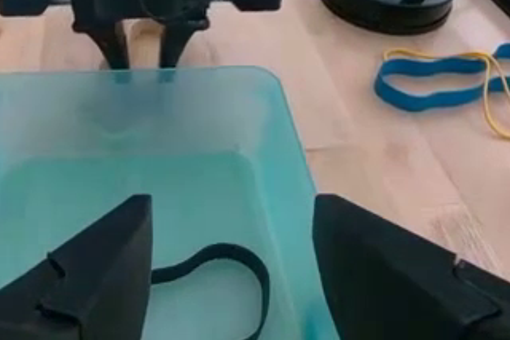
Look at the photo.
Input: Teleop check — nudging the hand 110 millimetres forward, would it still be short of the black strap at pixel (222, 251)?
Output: yes
